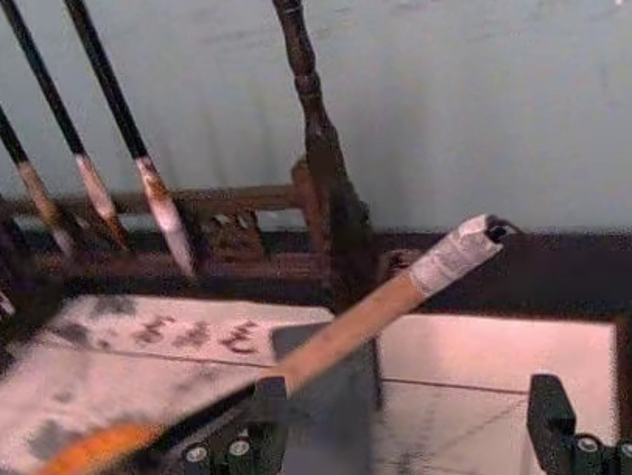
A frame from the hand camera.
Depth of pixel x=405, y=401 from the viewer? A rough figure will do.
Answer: 13in
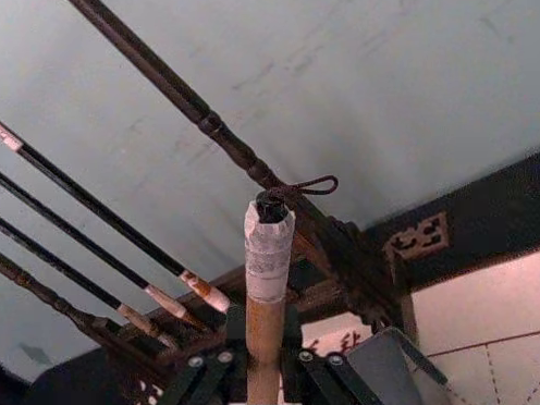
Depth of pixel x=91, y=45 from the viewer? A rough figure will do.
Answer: 13in
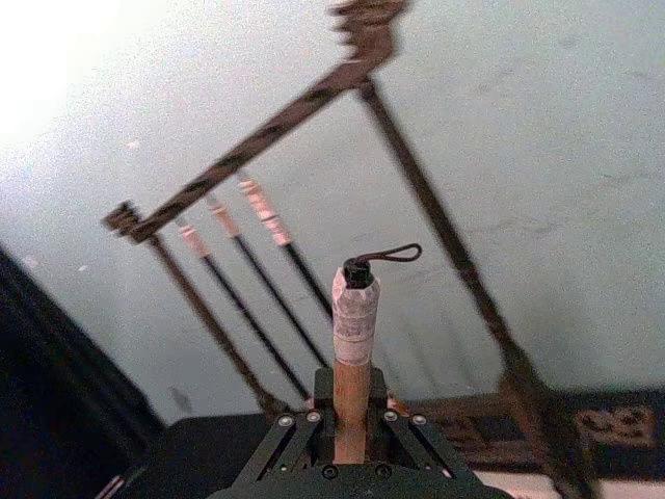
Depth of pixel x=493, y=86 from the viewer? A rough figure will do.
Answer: 11in
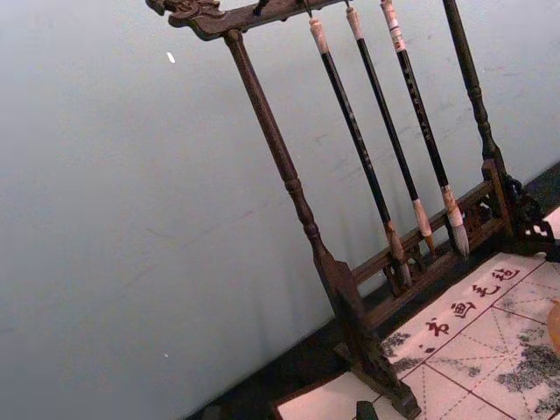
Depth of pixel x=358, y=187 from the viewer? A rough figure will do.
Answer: 17in
